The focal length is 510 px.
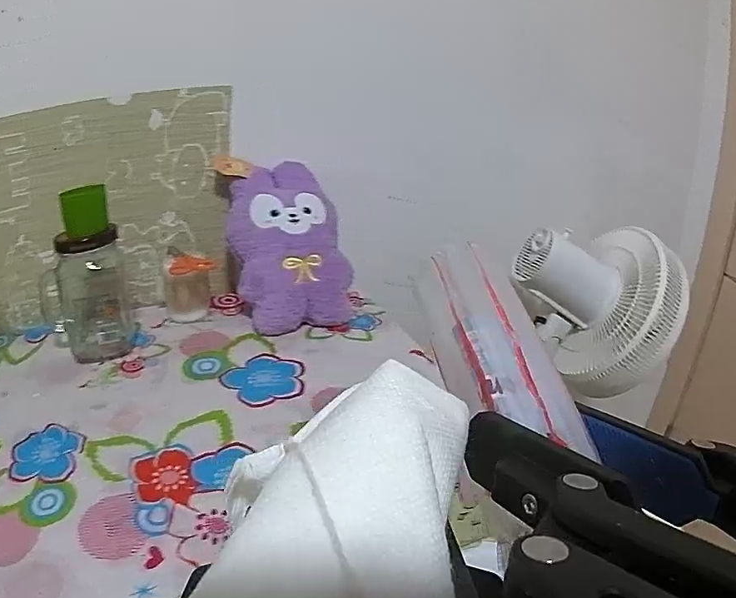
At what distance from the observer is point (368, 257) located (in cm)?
76.2

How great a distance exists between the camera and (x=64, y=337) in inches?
21.70

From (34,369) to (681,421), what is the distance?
135.2 centimetres

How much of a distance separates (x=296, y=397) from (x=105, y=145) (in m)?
0.40

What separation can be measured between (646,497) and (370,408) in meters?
0.08

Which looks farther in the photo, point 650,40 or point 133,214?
point 650,40

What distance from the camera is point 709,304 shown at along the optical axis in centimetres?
102.0

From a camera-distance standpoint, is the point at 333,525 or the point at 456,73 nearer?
the point at 333,525

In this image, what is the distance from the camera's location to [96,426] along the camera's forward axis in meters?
0.40

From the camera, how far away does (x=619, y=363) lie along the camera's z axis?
26.10 inches

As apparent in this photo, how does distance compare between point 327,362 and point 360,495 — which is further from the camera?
point 327,362

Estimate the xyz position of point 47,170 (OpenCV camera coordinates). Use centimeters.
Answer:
(-38.5, -17.6, 53.0)

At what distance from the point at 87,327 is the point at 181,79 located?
0.32 m

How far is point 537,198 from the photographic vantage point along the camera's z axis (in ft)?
2.78

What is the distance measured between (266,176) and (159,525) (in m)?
0.44

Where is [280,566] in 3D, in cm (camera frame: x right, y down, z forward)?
(-1.2, 3.5, 6.1)

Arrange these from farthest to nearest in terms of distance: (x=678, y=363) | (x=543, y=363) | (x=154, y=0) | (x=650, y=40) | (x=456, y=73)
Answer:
(x=678, y=363), (x=650, y=40), (x=456, y=73), (x=154, y=0), (x=543, y=363)

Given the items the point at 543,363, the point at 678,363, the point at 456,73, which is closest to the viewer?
the point at 543,363

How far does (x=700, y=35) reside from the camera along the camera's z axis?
852 mm

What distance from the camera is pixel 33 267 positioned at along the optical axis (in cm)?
56.0

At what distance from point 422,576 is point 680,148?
117.6 centimetres

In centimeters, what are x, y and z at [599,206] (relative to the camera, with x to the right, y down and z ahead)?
(44.4, -19.3, 91.1)

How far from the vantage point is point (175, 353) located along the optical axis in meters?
0.53
